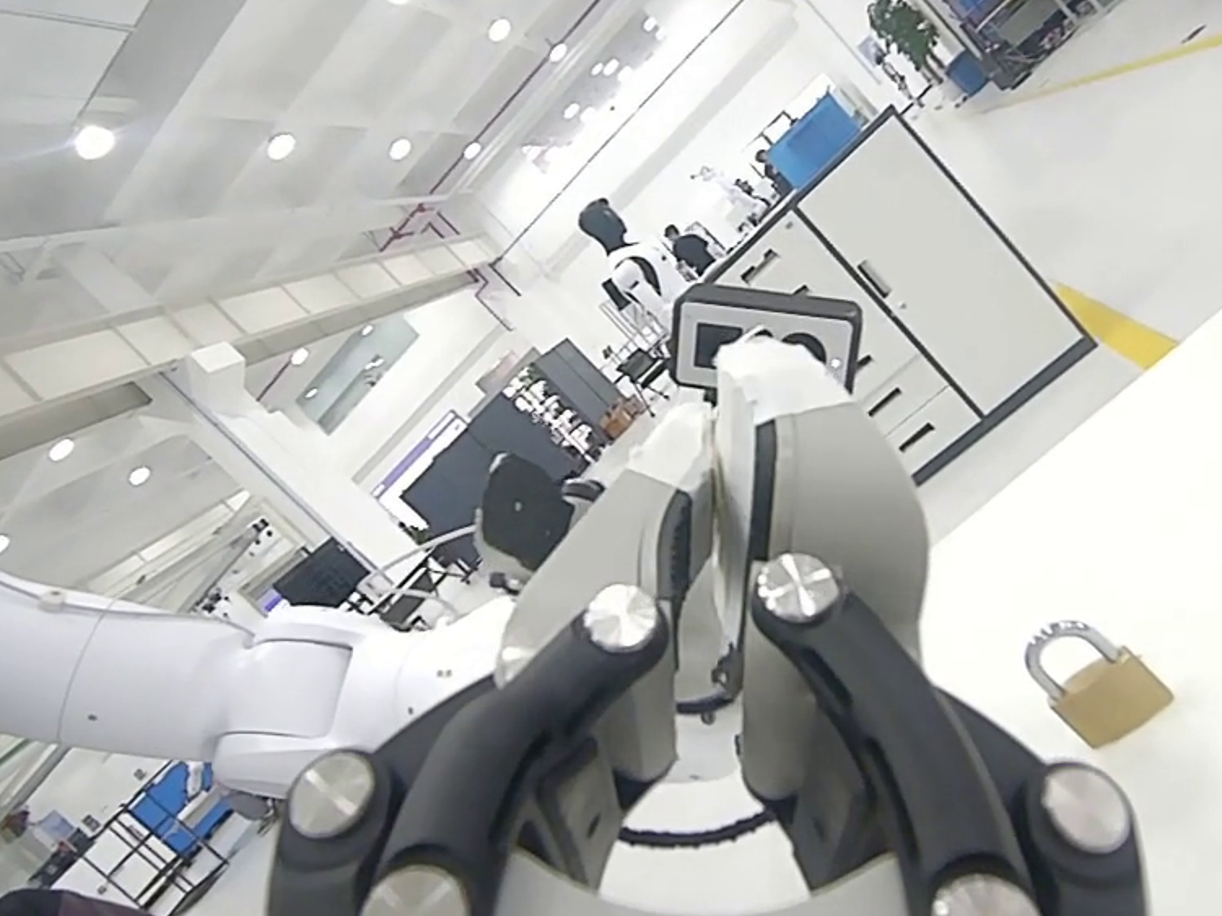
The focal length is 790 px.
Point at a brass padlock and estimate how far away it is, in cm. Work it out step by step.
Pixel: (1110, 697)
Edges: (1058, 714), (1123, 649)
Apparent size = sqrt((1123 - 1058)^2 + (714 - 649)^2) = 92 px
Real size: about 4.1 cm
Distance = focal length * real size / apparent size = 790 * 4.1 / 92 = 35.2 cm
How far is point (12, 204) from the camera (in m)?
3.257
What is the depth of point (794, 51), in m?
5.468
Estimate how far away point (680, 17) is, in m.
5.561
